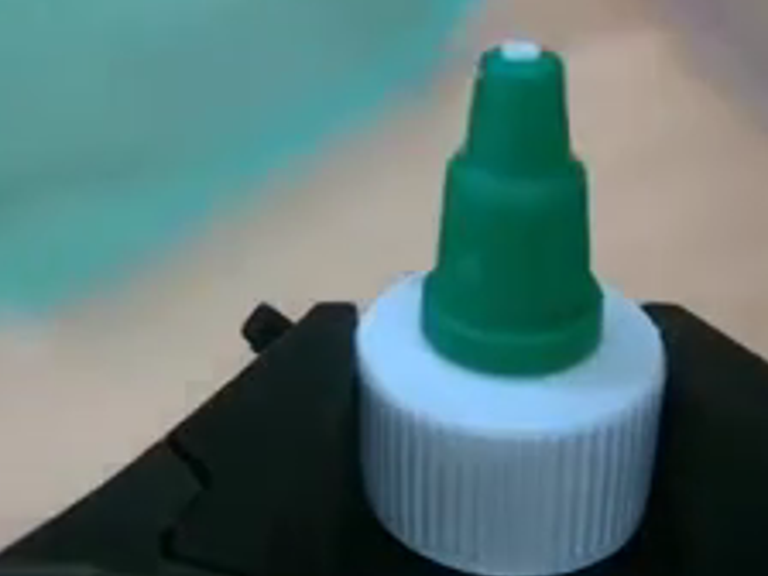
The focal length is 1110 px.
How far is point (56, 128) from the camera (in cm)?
36.2
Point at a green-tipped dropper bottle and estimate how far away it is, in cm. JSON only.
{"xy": [509, 358], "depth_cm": 8.6}
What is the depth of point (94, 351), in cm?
34.6
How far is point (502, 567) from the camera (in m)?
0.084
